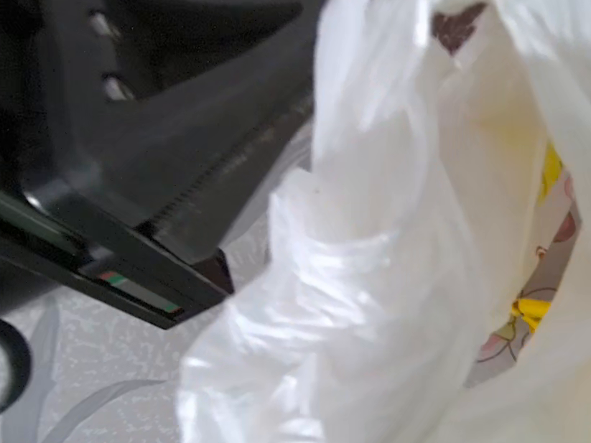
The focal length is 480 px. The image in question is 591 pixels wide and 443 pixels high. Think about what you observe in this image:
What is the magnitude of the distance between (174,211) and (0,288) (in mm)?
49

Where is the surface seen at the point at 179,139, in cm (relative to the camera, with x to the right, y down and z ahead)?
(-2.5, -1.6, 12.8)

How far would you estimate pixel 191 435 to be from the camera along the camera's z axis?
0.273 feet

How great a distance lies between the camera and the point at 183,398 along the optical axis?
3.36 inches

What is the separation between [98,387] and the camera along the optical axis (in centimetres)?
59.1

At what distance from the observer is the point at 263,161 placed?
5.70 inches

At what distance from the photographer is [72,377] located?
0.578 metres

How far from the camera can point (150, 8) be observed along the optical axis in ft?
0.499

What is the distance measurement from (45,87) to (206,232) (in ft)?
0.149

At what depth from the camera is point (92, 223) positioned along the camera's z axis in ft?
0.432

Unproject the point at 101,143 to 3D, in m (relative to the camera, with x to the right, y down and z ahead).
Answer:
(-0.039, -0.014, 0.123)

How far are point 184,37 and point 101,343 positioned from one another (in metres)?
0.484

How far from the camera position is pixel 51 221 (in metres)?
0.137

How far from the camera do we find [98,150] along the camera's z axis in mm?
122

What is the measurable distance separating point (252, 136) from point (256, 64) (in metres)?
0.016

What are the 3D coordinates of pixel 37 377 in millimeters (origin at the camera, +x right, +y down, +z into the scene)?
(-256, 156, 567)

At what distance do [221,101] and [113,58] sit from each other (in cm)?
2.8
